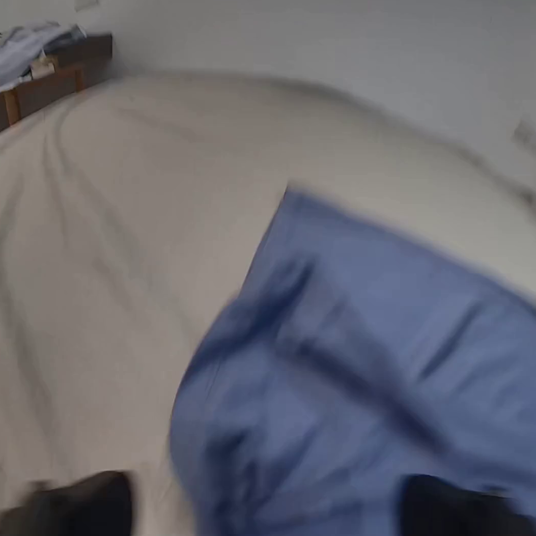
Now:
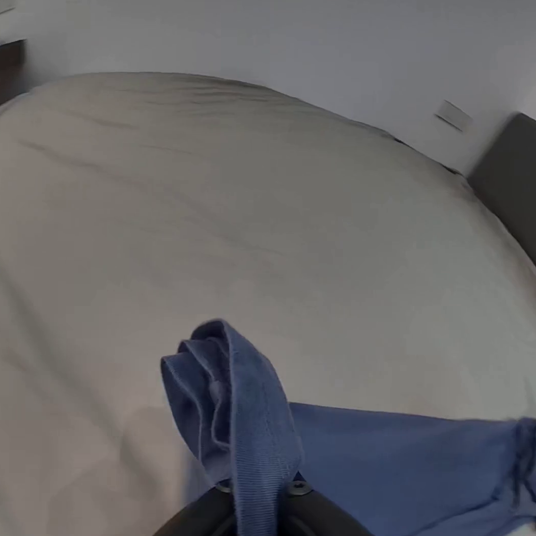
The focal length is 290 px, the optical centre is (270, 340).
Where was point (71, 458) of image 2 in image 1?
[140, 359]
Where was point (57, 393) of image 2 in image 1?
[140, 296]
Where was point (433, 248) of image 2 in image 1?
[513, 251]
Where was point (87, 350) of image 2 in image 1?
[180, 264]
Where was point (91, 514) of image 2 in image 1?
[146, 423]
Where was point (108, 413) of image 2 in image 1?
[194, 320]
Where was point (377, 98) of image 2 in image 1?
[457, 114]
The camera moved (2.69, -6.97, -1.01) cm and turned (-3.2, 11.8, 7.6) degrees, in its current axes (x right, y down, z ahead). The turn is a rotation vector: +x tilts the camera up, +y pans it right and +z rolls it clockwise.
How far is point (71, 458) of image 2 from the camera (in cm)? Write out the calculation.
Same point in image 1: (140, 359)
Lens distortion: too large to triangulate
Estimated depth ≈ 16.7 cm
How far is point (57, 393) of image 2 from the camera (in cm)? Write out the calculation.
Same point in image 1: (140, 296)
Lens distortion: too large to triangulate
Estimated depth ≈ 18.6 cm
